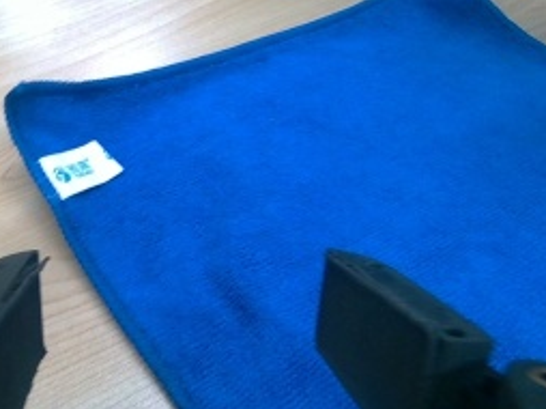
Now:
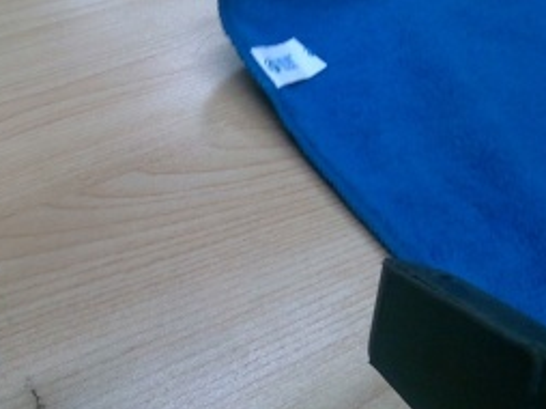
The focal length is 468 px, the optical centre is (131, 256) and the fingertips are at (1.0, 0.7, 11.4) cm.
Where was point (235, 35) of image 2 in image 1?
[24, 144]
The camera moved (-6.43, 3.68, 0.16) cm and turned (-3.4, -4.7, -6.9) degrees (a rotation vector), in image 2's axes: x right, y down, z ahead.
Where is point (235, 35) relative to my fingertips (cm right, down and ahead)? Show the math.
Same point in image 1: (24, 144)
Lens distortion: small
With the camera's turn undone = (24, 144) rotated by (3.4, 4.7, 6.9) degrees = (78, 106)
Parallax in x = 78 − 235 = -157 px
Pixels from centre = 78 − 131 = -53 px
Depth = (focal length × move right − pixels from centre × move ahead) ÷ parallax = (468 × (-6.43) − (-53) × 0.16) ÷ (-157) = (-3009.24 − (-8.48)) ÷ (-157) = -3000.76 ÷ (-157) = 19.1 cm
Right of the camera = (x − centre x) × depth ÷ focal length = (235 − 131) × 19.1 ÷ 468 = 4.2 cm
Down from the camera = (y − centre y) × depth ÷ focal length = (35 − 256) × 19.1 ÷ 468 = -9.0 cm
Offset = (right, down, depth) − fingertips = (4.2, -9.0, 19.1) − (1.0, 0.7, 11.4) = (3.2, -9.7, 7.7) cm
Between the fingers? no
